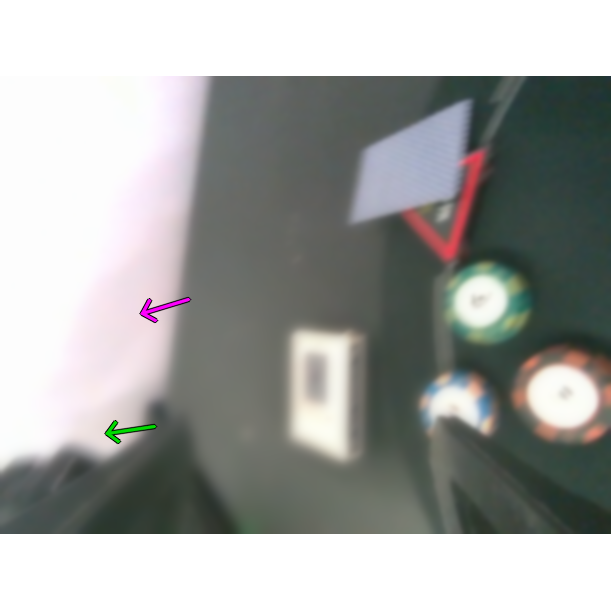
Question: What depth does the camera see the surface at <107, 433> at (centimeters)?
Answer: The camera is 65.9 cm from the surface at <107, 433>.

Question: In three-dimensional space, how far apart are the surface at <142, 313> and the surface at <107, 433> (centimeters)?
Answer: That's roughly 23.0 cm.

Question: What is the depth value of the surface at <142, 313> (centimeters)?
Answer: 63.1 cm.

